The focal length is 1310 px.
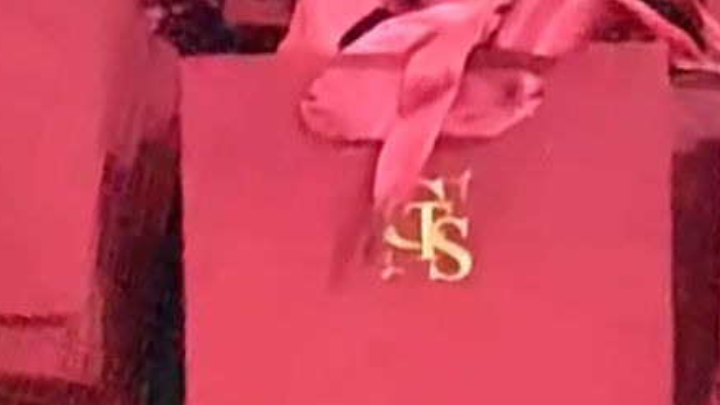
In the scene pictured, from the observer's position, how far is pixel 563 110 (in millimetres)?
376

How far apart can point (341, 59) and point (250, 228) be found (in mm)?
56

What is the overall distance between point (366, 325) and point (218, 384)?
0.047m

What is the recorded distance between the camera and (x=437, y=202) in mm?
380

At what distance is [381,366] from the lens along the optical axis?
0.383m

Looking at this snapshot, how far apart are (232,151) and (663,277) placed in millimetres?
129

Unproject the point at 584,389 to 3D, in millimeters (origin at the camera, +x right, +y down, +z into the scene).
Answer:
(64, 54, 380)

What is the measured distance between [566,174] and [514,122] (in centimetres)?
2.1

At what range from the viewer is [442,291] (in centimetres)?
38.3

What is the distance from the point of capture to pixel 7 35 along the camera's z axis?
1.368 feet

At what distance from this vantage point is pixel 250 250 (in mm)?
381

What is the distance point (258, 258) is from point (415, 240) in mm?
46

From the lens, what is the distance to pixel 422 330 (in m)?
0.384

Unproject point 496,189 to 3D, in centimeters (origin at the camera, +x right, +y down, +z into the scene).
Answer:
(3.9, -0.4, 38.0)

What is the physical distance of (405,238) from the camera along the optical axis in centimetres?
38.2

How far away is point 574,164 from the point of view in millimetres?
378

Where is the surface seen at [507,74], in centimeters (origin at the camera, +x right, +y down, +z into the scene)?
(4.2, -3.6, 37.4)
